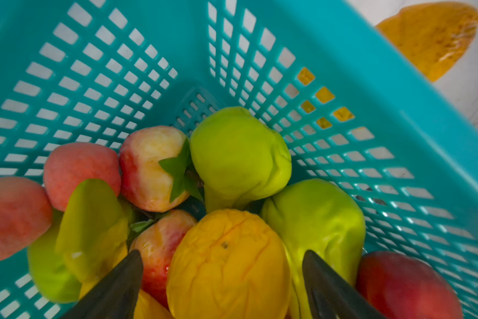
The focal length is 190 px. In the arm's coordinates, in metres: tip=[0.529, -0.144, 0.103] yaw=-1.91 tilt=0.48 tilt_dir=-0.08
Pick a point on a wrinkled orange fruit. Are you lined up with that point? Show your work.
Wrinkled orange fruit: at (227, 285)
Spot straight below the gripper: (222, 263)
Offset right in the picture: about 0.004 m
Offset up in the picture: about -0.002 m
Picture right, in the arm's axes = (cos(yaw), sin(yaw)) = (cos(-1.91), sin(-1.91)) = (-0.333, -0.943)
Picture up, in the arm's axes = (-sin(yaw), cos(yaw)) = (0.943, -0.333)
Move = offset right * picture right + offset up * picture up = 0.004 * (-0.333, -0.943) + (-0.002) * (0.943, -0.333) = (-0.003, -0.003) m
Target = tip + move = (0.529, -0.144) + (-0.003, -0.003) = (0.526, -0.147) m
Length of the move = sqrt((-0.003)^2 + (-0.003)^2) = 0.004 m
Lined up (within 0.02 m)? 0.004 < 0.02, so yes
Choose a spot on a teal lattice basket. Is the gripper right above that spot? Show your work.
Teal lattice basket: at (87, 66)
Spot straight below the gripper: (222, 263)
Offset right in the picture: about -0.074 m
Offset up in the picture: about 0.097 m
Picture right, in the arm's axes = (cos(yaw), sin(yaw)) = (cos(-1.91), sin(-1.91)) = (-0.333, -0.943)
Picture up, in the arm's axes = (-sin(yaw), cos(yaw)) = (0.943, -0.333)
Move = offset right * picture right + offset up * picture up = -0.074 * (-0.333, -0.943) + 0.097 * (0.943, -0.333) = (0.116, 0.037) m
Target = tip + move = (0.529, -0.144) + (0.116, 0.037) = (0.645, -0.107) m
Length of the move = sqrt(0.116^2 + 0.037^2) = 0.122 m
Lined up (within 0.02 m)? 0.122 >= 0.02, so no
